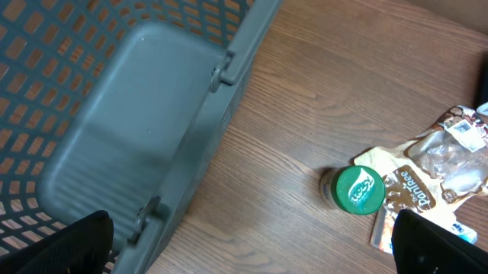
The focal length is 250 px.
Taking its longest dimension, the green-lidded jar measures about 9.1 cm.
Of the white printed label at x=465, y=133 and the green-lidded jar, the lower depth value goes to the green-lidded jar.
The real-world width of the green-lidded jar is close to 6.1 cm.
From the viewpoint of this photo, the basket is 44.3 cm away.
